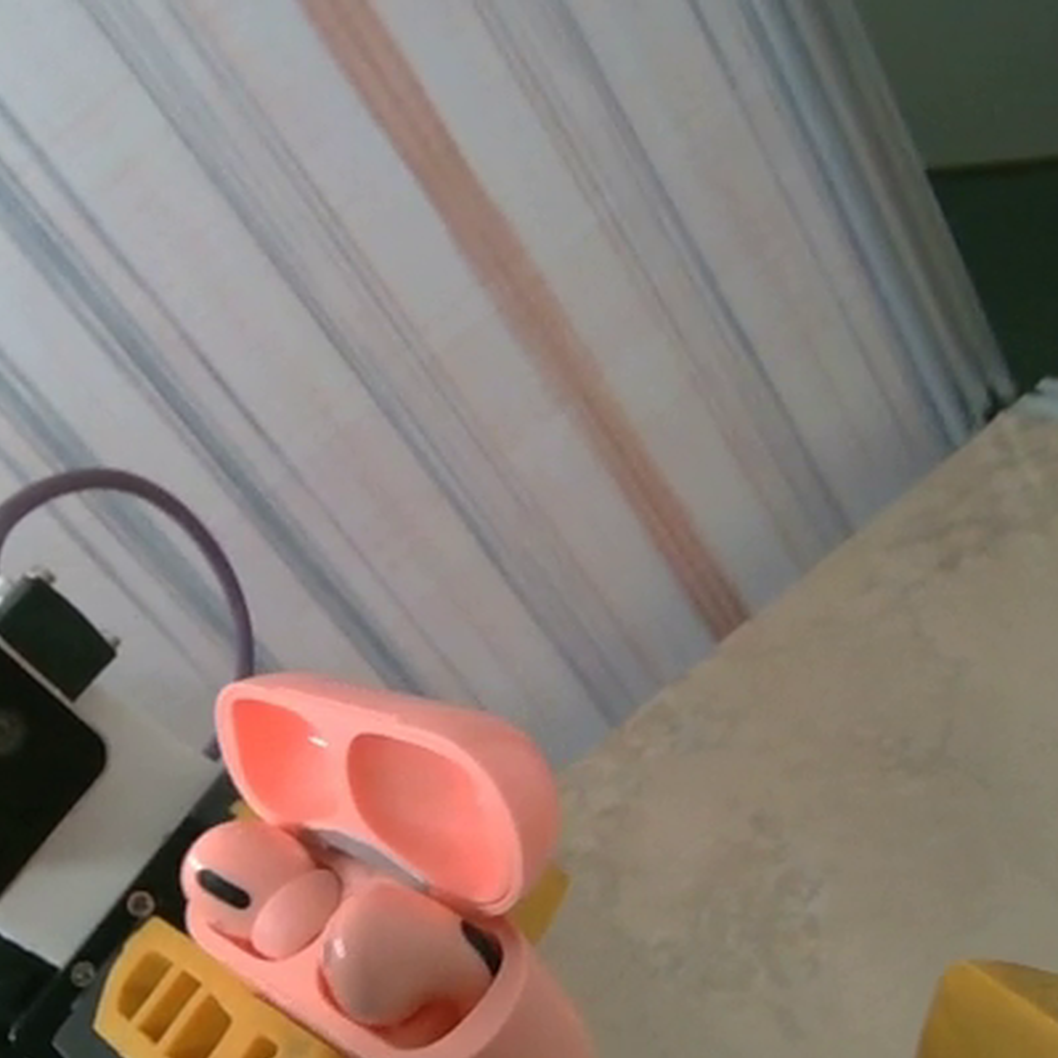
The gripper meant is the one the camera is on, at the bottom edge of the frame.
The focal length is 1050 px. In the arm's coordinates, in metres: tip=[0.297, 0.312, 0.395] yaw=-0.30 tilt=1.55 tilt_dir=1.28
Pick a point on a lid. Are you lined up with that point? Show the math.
Lid: at (425, 780)
Spot straight below the gripper: below the image
Error right in the image: about 0.005 m
Error up in the image: about 0.031 m
Image right, in the arm's axes = (cos(yaw), sin(yaw)) = (cos(-0.30), sin(-0.30)) = (0.955, -0.296)
Image up, in the arm's axes = (-sin(yaw), cos(yaw)) = (0.296, 0.955)
Move = error right * image right + error up * image up = 0.005 * (0.955, -0.296) + 0.031 * (0.296, 0.955) = (0.014, 0.028) m
Goal = tip + move = (0.297, 0.312) + (0.014, 0.028) = (0.311, 0.340) m
Distance to move = sqrt(0.014^2 + 0.028^2) = 0.031 m
Lined up (within 0.02 m)? 0.031 >= 0.02, so no
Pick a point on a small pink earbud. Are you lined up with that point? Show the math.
Small pink earbud: at (253, 881)
Spot straight below the gripper: below the image
Error right in the image: about -0.025 m
Error up in the image: about 0.037 m
Image right, in the arm's axes = (cos(yaw), sin(yaw)) = (cos(-0.30), sin(-0.30)) = (0.955, -0.296)
Image up, in the arm's axes = (-sin(yaw), cos(yaw)) = (0.296, 0.955)
Move = error right * image right + error up * image up = -0.025 * (0.955, -0.296) + 0.037 * (0.296, 0.955) = (-0.013, 0.043) m
Goal = tip + move = (0.297, 0.312) + (-0.013, 0.043) = (0.284, 0.355) m
Distance to move = sqrt((-0.013)^2 + 0.043^2) = 0.045 m
Lined up (within 0.02 m)? 0.045 >= 0.02, so no
